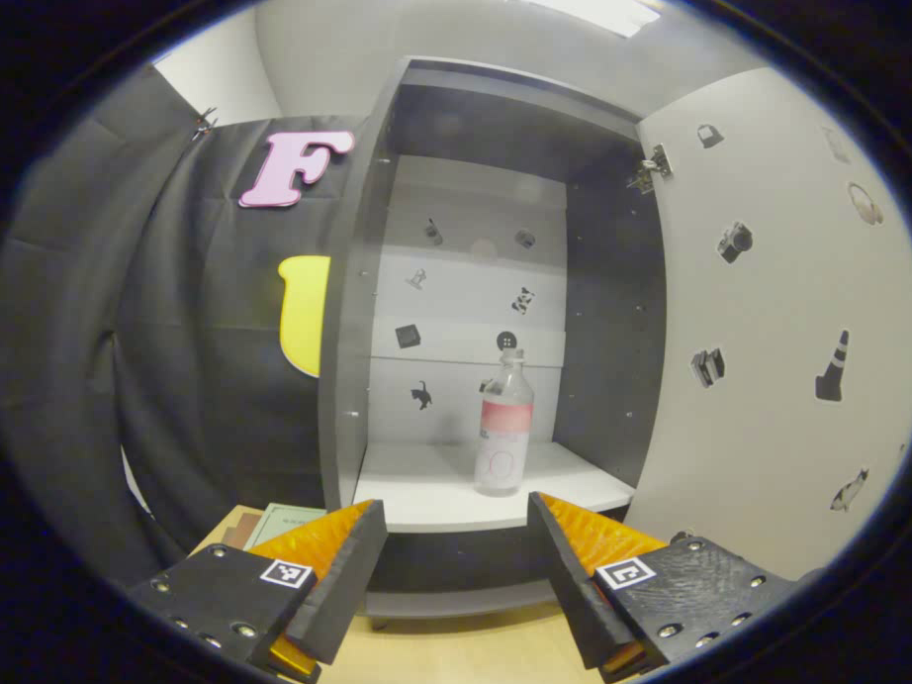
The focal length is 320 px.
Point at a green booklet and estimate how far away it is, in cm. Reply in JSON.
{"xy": [284, 519], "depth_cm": 49.1}
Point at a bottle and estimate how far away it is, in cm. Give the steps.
Location: (503, 392)
Opposite edges: (480, 420), (530, 423)
Span in pixels = √((530 - 480)² + (423 - 420)²) = 50 px
Real span ≈ 5.9 cm
Distance from the camera = focal length · real span / span in pixels = 320 · 5.9 / 50 = 37.8 cm
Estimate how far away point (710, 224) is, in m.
0.24
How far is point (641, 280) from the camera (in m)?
0.39
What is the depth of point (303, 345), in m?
0.66
